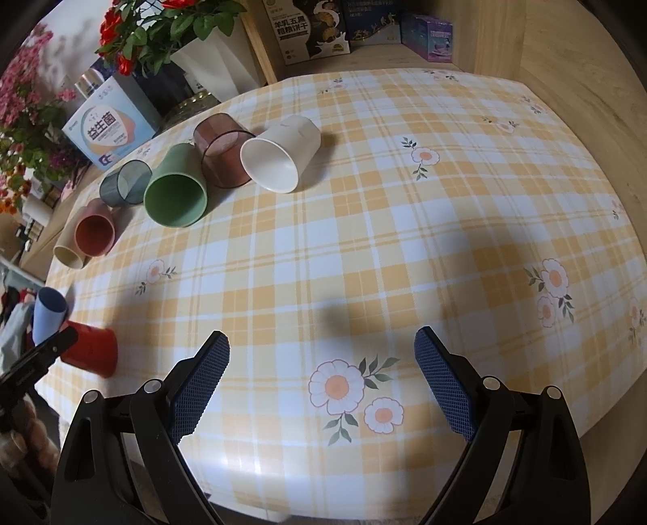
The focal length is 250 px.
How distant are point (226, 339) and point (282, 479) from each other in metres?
0.130

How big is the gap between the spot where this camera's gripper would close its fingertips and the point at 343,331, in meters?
0.051

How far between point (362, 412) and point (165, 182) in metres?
0.303

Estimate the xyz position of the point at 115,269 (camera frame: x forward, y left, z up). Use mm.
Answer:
(268, 290, -2)

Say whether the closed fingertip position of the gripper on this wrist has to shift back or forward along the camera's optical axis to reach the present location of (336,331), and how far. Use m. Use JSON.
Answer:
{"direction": "forward", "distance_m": 0.049}

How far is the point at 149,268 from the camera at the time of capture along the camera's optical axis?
0.816 feet

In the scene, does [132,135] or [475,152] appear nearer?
[475,152]

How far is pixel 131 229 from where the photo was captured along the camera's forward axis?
293 millimetres

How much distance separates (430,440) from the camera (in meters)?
0.129

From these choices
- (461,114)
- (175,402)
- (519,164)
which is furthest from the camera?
(461,114)

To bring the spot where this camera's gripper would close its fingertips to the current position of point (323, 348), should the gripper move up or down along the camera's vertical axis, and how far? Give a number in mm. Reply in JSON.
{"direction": "down", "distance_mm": 22}

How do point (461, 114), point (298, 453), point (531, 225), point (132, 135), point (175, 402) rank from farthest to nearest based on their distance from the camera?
point (132, 135), point (461, 114), point (531, 225), point (298, 453), point (175, 402)

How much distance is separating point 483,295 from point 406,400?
0.097 metres

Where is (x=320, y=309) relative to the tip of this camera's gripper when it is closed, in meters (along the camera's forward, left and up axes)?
(0.058, 0.000, 0.005)

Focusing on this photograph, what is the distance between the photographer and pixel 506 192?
19.3 cm

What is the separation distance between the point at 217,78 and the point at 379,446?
59.4 centimetres

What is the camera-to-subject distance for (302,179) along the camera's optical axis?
0.816 ft

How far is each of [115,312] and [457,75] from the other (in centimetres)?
67.7

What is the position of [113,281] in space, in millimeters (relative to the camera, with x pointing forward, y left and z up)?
(259, 284, -18)

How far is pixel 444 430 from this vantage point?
12.9cm

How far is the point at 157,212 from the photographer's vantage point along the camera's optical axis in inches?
9.24

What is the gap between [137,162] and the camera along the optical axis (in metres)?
0.281

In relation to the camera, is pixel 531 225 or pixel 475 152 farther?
pixel 475 152

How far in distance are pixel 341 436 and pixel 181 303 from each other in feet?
0.609

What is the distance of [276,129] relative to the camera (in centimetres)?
20.8

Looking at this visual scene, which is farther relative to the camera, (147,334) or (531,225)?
(147,334)

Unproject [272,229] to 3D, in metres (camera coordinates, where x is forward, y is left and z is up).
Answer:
(0.228, 0.044, 0.036)
